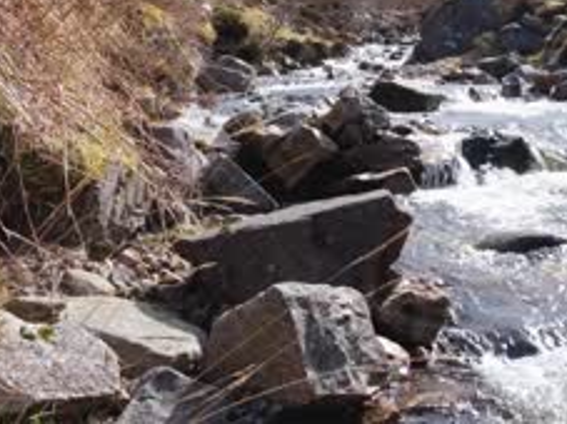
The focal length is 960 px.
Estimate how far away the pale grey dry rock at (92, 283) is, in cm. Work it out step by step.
Opposite edges: (61, 284), (115, 287)
Actual size ≈ 33.6 cm
Apparent size = √((115 - 61)² + (287 - 284)²) = 54 px
Distance = focal length · actual size / apparent size = 960 · 33.6 / 54 = 597.3 cm
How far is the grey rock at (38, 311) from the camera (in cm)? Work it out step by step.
Opposite edges: (4, 307), (64, 309)
Actual size ≈ 30.0 cm
Apparent size = √((64 - 4)² + (309 - 307)²) = 60 px
Distance = focal length · actual size / apparent size = 960 · 30.0 / 60 = 480.0 cm
